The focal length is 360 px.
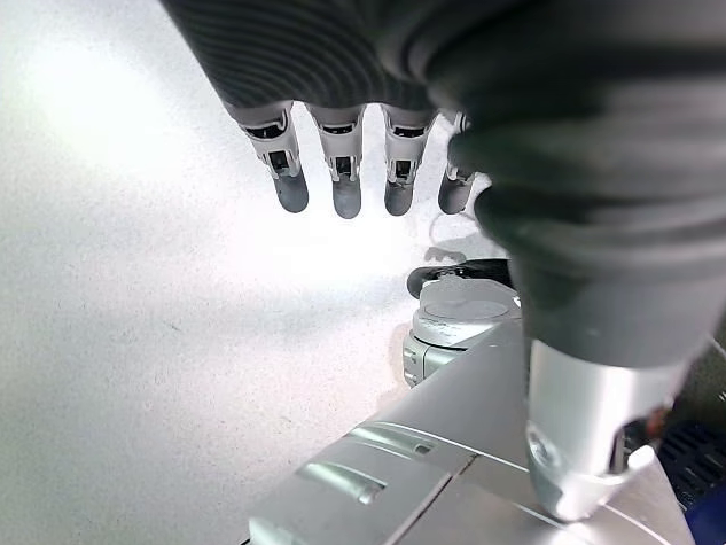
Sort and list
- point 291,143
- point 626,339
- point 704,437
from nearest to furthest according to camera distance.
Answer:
point 626,339 < point 291,143 < point 704,437

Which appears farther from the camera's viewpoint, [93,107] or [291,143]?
[93,107]

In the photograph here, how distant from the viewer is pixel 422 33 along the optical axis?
49 mm

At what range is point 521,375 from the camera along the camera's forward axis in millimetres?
142

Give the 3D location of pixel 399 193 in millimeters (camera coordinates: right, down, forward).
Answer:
(17, -37, 173)

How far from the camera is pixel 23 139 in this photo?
2.254 ft

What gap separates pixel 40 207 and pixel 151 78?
31.7 cm

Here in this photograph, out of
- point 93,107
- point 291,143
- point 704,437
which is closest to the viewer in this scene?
point 291,143

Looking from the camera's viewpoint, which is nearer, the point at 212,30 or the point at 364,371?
the point at 212,30

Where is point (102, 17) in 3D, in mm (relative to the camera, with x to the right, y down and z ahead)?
(-453, -443, 663)

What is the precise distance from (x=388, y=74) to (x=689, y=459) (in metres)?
0.672

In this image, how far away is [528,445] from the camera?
8.4 cm

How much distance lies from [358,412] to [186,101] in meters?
0.614

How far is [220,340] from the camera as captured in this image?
653 millimetres

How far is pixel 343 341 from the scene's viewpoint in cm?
62.6

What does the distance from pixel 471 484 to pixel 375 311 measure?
533 mm

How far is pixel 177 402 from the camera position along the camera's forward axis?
669 millimetres

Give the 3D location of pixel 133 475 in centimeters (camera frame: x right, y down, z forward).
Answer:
(-44.7, 39.7, 69.0)

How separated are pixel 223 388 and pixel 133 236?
31.7 cm

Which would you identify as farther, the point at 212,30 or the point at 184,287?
the point at 184,287

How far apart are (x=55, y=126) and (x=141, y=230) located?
0.245 metres

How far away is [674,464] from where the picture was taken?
0.479m

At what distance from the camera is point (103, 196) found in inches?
26.37
